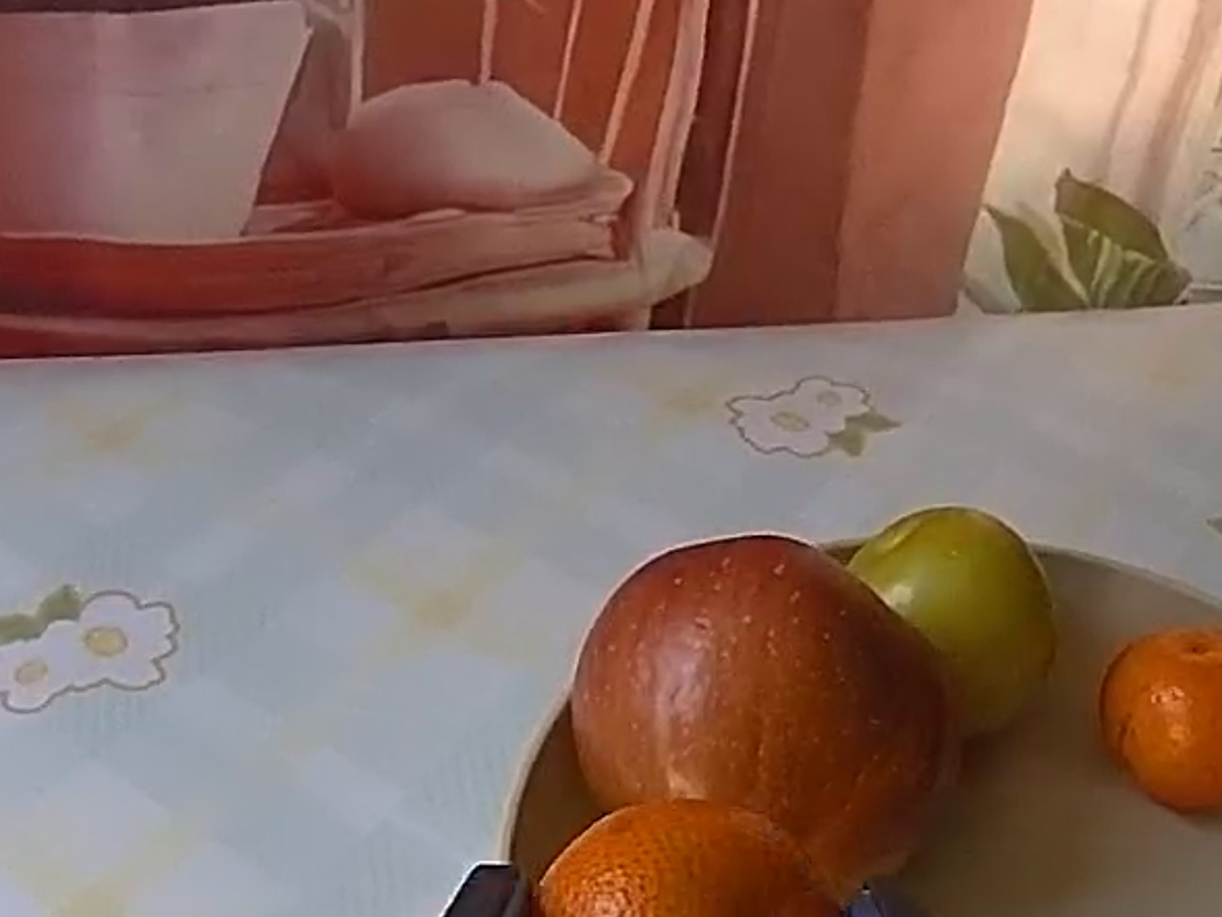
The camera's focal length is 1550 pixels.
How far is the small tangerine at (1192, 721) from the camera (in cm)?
32.0
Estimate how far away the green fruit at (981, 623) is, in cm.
31.0
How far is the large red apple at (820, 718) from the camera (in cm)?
27.2
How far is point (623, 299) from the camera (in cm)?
55.9
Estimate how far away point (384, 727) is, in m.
0.313
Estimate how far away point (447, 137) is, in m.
0.497
